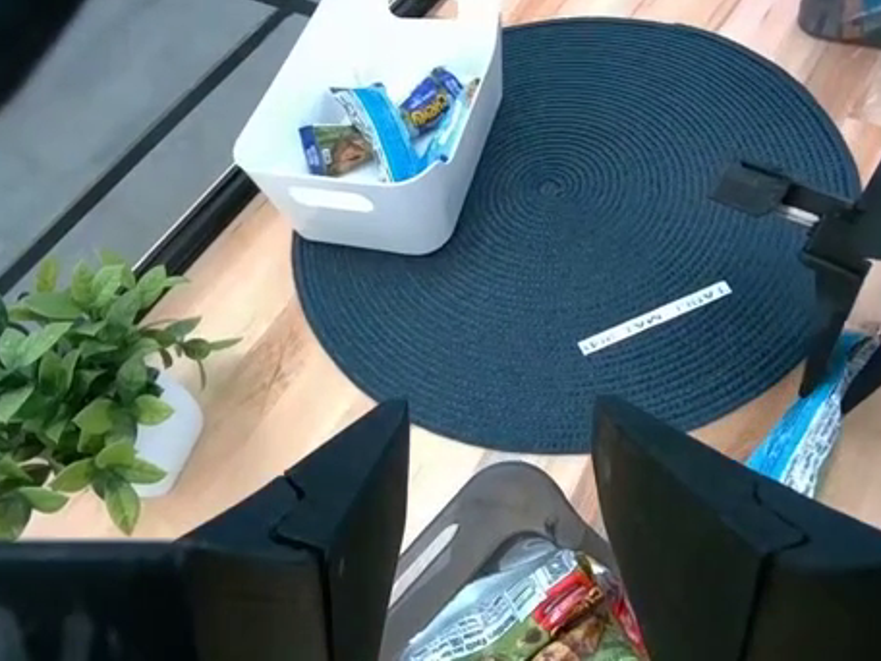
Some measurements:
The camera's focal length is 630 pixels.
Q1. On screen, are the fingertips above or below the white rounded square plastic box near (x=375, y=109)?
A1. Below.

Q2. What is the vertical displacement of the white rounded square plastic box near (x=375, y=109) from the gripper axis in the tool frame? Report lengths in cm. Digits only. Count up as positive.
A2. +4.4

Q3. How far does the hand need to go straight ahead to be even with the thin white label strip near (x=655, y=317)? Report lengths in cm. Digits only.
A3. 25.8

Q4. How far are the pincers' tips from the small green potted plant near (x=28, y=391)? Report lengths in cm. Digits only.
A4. 23.6

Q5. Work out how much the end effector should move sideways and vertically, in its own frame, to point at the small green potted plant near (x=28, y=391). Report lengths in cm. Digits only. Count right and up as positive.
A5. [-18.4, -6.0]

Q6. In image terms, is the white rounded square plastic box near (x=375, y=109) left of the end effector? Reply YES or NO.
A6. YES.

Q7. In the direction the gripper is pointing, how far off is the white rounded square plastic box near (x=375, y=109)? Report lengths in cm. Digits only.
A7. 37.8

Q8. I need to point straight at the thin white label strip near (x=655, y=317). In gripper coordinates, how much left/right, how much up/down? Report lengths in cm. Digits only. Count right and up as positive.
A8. [+11.5, -7.2]

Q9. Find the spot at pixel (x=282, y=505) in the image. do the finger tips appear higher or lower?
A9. Higher.

